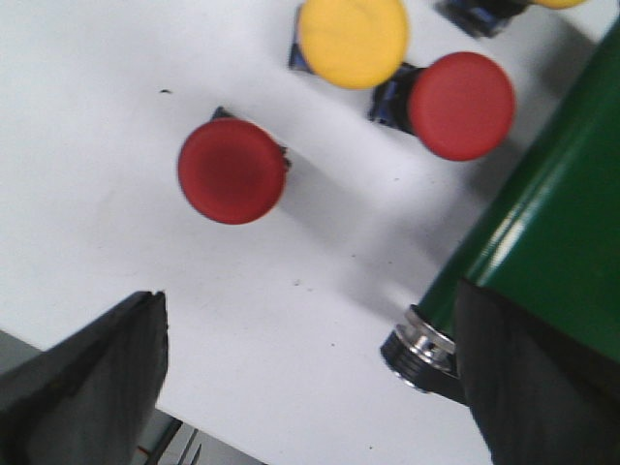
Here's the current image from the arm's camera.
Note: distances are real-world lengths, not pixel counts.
From the point at 533,437 to the point at 303,397 it is 216 millimeters.
Measured from the camera, the point at 337,201 is 250 millimeters away.
Between the point at 368,204 and the point at 405,131, the one more in the foreground is the point at 405,131.
Of the point at 303,397 and the point at 564,326, the camera is farther from the point at 303,397.
The point at 533,437 lies at roughly 77 millimeters from the camera.
Seen from the camera, the point at 518,320 lies at a depth of 92 millimeters.
The point at 368,204 and the point at 405,131 sit about 54 millimeters from each other.
The distance from the point at 564,326 to the point at 518,320 is 128 millimeters.
